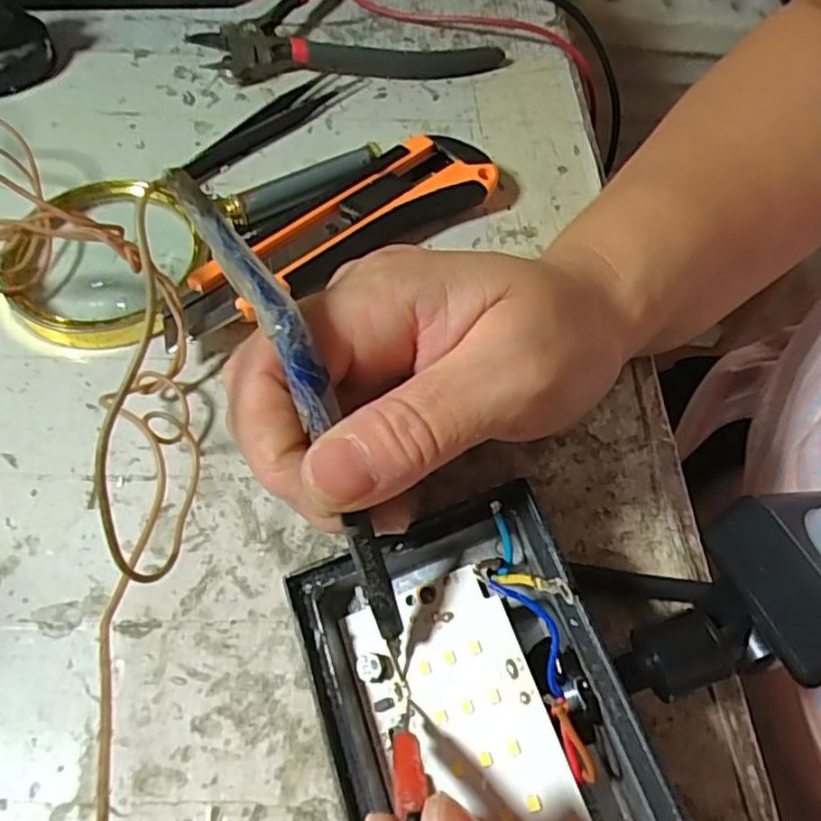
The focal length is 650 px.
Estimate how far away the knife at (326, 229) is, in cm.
26.2
